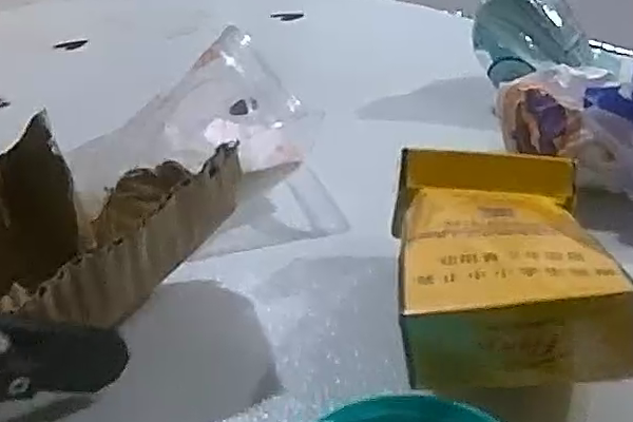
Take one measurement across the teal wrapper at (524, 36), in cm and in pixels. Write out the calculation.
Physical size: about 5.3 cm
Endpoints: (481, 58), (572, 13)
Apparent size = sqrt((572 - 481)^2 + (58 - 13)^2) = 102 px
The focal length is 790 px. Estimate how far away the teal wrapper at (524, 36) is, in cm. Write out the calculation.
Distance = focal length * physical size / apparent size = 790 * 5.3 / 102 = 41.0 cm
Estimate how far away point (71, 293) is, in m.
0.19
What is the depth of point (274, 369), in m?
0.21
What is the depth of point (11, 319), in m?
0.17
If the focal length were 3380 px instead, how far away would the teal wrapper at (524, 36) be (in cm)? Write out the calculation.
Distance = focal length * physical size / apparent size = 3380 * 5.3 / 102 = 175.6 cm
